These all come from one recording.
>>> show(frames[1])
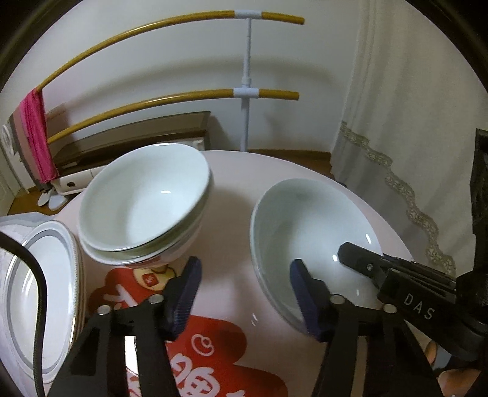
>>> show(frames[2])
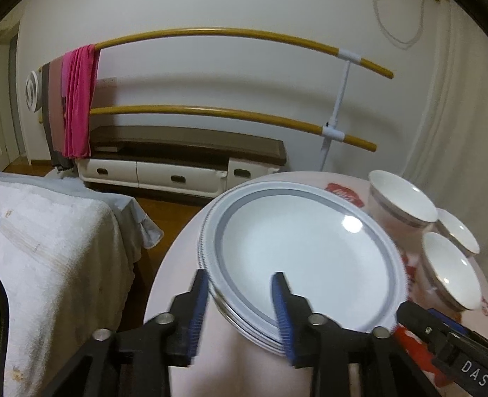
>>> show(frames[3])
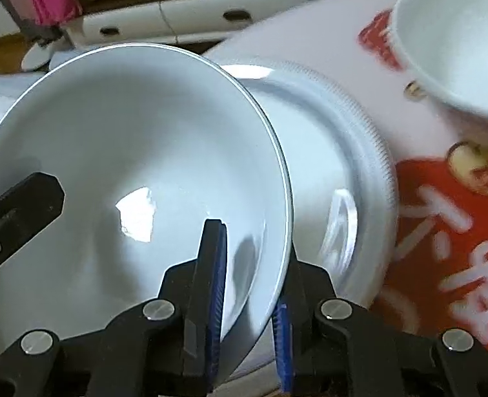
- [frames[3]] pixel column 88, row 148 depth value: 14 centimetres
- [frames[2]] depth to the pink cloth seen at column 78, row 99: 105 centimetres
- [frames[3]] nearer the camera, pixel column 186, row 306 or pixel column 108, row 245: pixel column 186, row 306
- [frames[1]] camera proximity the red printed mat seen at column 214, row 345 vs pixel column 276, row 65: the red printed mat seen at column 214, row 345
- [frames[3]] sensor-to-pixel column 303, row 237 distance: 19 centimetres
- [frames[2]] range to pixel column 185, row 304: 9 centimetres
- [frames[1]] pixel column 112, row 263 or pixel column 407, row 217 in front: pixel column 112, row 263
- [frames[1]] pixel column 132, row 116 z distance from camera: 112 centimetres
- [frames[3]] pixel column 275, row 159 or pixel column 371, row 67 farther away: pixel column 371, row 67
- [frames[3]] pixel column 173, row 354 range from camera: 7 centimetres
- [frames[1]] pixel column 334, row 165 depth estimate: 132 centimetres
